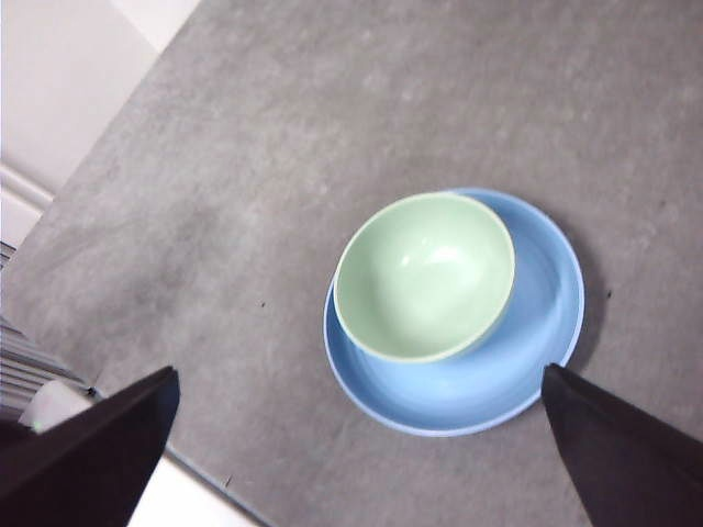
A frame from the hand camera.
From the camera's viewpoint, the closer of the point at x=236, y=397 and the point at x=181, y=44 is the point at x=236, y=397.
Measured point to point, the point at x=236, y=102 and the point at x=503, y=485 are 56 cm apart.
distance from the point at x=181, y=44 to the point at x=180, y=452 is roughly 66 cm
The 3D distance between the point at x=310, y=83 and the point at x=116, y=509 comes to 58 cm.
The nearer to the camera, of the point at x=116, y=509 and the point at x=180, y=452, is the point at x=116, y=509.
